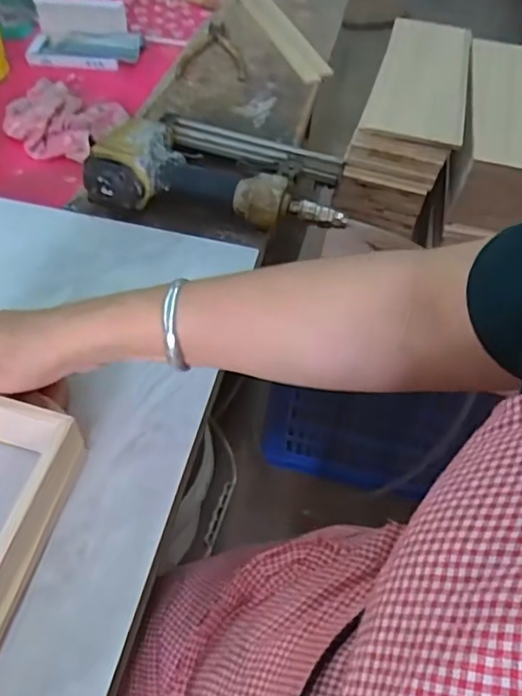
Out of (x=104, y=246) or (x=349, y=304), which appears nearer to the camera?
(x=349, y=304)

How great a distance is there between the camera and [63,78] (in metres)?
0.776

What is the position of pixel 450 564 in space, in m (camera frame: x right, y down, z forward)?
(0.059, 0.067, 0.189)

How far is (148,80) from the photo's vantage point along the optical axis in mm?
808

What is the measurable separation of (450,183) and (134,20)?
556 mm

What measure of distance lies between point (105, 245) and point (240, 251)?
0.126 m

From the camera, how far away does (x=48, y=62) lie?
2.531ft

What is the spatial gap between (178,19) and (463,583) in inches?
36.25

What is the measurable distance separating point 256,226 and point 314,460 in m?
0.682

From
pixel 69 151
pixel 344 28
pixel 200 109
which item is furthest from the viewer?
pixel 344 28

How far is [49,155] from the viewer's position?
0.661m

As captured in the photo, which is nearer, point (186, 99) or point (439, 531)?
point (439, 531)

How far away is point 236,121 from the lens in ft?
2.375

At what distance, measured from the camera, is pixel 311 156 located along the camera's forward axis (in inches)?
25.09

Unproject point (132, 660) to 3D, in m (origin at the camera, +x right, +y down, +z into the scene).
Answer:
(-0.101, 0.245, 0.481)

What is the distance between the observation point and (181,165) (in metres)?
0.595

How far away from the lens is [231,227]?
604mm

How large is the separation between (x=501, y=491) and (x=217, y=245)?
419 mm

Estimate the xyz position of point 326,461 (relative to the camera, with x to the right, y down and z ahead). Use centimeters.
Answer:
(12.6, 22.0, 117.5)

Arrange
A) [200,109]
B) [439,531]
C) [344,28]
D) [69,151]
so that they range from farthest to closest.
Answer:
[344,28] > [200,109] > [69,151] > [439,531]

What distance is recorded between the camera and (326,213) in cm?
57.2

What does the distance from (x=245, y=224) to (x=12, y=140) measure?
299 millimetres
